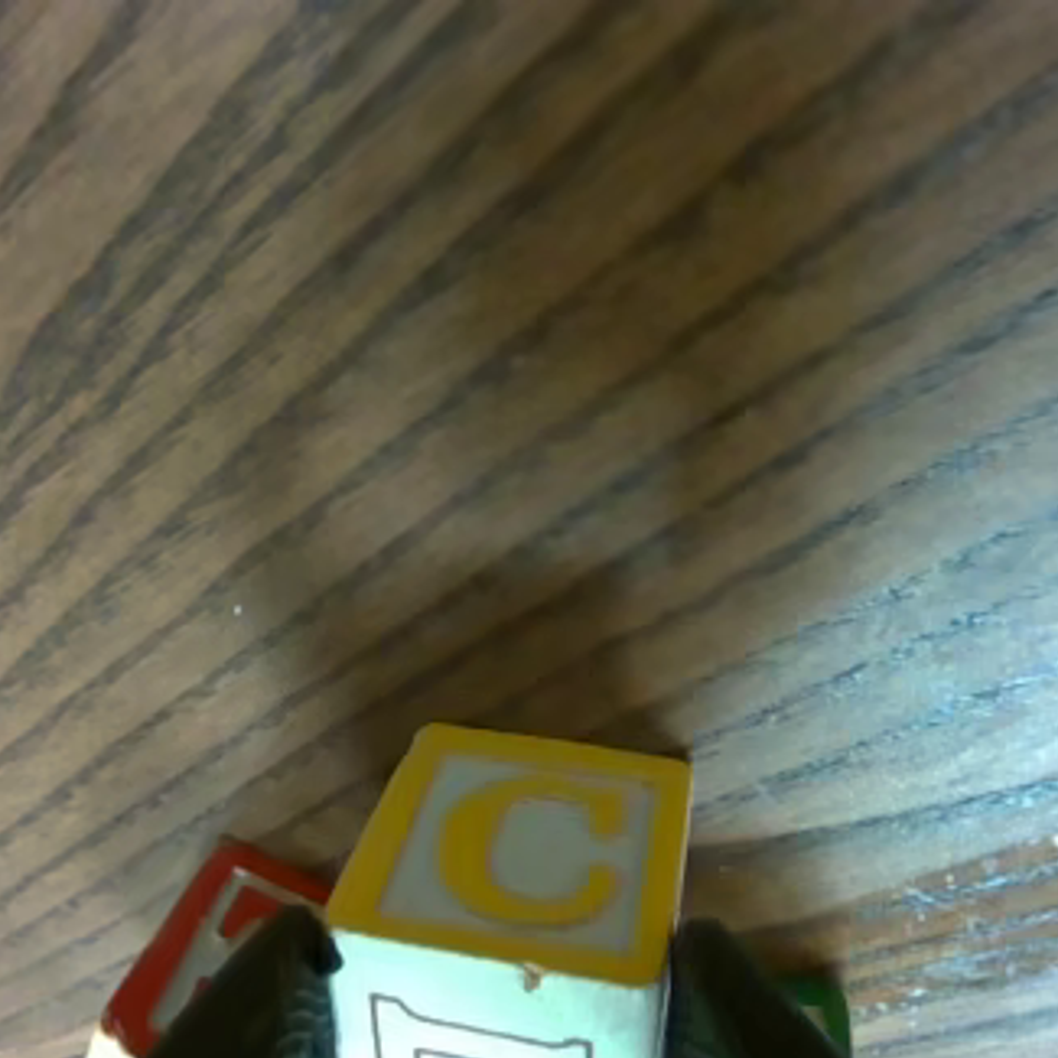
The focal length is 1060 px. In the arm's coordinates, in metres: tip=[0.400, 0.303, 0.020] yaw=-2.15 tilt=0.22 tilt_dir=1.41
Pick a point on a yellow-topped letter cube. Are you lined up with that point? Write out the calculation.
Yellow-topped letter cube: pixel (506, 900)
Where the gripper would land: (525, 969)
Gap right in the picture: about -0.001 m
Gap up in the picture: about 0.008 m
Picture right, in the arm's axes = (cos(yaw), sin(yaw)) = (cos(-2.15), sin(-2.15)) = (-0.547, -0.837)
Picture up, in the arm's axes = (-sin(yaw), cos(yaw)) = (0.837, -0.547)
Move = gap right * picture right + gap up * picture up = -0.001 * (-0.547, -0.837) + 0.008 * (0.837, -0.547) = (0.007, -0.004) m
Goal = tip + move = (0.400, 0.303) + (0.007, -0.004) = (0.407, 0.299) m
Distance to move = sqrt(0.007^2 + (-0.004)^2) = 0.008 m
Lined up (within 0.02 m)? 0.008 < 0.02, so yes
